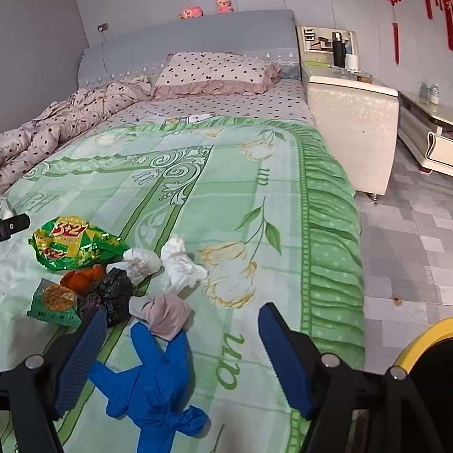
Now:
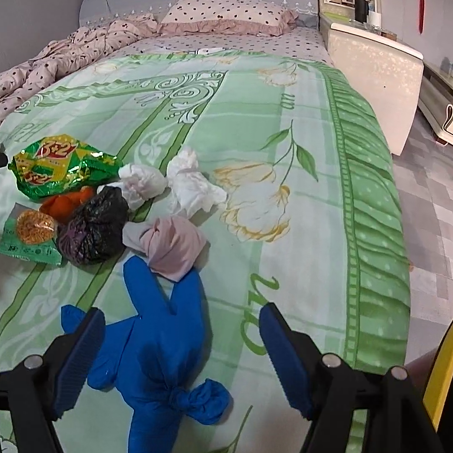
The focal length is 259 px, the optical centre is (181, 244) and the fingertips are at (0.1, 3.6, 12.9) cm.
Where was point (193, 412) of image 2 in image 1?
[181, 427]
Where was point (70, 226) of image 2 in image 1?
[88, 299]
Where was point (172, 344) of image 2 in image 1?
[165, 382]
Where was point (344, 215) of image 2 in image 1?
[302, 280]
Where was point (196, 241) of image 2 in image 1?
[183, 311]
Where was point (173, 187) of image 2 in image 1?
[166, 268]
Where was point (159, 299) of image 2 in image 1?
[156, 352]
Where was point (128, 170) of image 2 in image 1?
[130, 254]
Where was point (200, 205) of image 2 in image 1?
[187, 283]
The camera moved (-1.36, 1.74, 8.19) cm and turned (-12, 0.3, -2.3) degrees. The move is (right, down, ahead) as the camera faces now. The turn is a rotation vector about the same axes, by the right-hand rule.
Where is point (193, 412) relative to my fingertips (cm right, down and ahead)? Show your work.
Same point in image 1: (181, 427)
Lens distortion: too large to triangulate
Depth ≈ 13.3 cm
Right of the camera ≈ 0.8 cm
Down from the camera ≈ 10.2 cm
From the fingertips = (right, down, depth) − fingertips = (0.8, 10.2, 13.3) − (0.1, 3.6, 12.9) = (0.7, 6.6, 0.4) cm
Would closing now pinch that exact spot? no
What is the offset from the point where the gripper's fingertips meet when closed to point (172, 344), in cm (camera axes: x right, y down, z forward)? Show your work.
Same point in image 1: (165, 382)
Lens distortion: too large to triangulate
Depth ≈ 15.5 cm
Right of the camera ≈ -0.6 cm
Down from the camera ≈ 6.3 cm
From the fingertips = (right, down, depth) − fingertips = (-0.6, 6.3, 15.5) − (0.1, 3.6, 12.9) = (-0.7, 2.7, 2.6) cm
Would closing now pinch that exact spot? no
